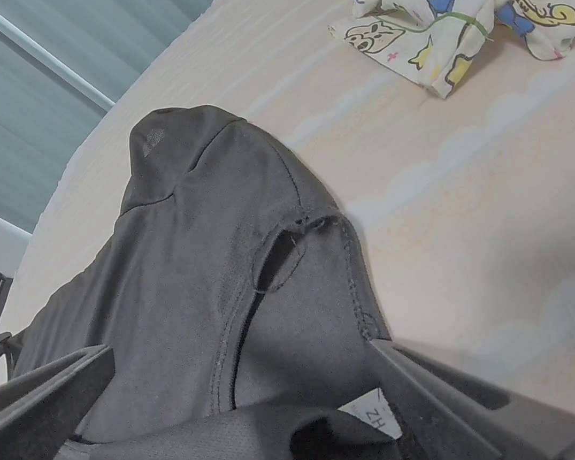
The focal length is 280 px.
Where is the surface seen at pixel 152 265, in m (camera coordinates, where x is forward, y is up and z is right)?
(0.199, -0.029, -0.105)

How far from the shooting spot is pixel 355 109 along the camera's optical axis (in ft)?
0.53

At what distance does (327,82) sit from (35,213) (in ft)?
8.36

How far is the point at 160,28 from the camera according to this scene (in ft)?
3.46

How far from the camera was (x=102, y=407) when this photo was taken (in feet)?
0.51

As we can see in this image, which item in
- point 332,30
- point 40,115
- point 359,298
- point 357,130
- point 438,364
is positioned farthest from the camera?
point 40,115

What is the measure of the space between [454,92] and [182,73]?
0.51 metres

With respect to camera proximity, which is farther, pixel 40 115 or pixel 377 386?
pixel 40 115

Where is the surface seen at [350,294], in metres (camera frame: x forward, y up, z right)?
(0.114, -0.026, 0.026)

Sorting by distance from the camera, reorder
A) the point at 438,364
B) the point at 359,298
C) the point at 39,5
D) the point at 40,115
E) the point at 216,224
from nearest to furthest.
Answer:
the point at 438,364
the point at 359,298
the point at 216,224
the point at 39,5
the point at 40,115

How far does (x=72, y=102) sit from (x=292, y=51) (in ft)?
5.32

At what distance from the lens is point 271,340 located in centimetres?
12.2

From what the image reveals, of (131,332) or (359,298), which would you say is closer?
(359,298)

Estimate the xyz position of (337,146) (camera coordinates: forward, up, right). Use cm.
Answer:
(15.7, 4.8, 3.0)

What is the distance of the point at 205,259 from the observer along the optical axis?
16.8cm

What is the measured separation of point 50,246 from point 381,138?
2.334ft

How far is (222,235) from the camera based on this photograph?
0.17 m

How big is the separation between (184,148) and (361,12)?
0.19 m

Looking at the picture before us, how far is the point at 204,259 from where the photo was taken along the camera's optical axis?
167 millimetres

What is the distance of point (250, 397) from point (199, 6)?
1509 mm

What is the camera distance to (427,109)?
134 mm

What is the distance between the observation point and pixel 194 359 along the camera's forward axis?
0.14 m
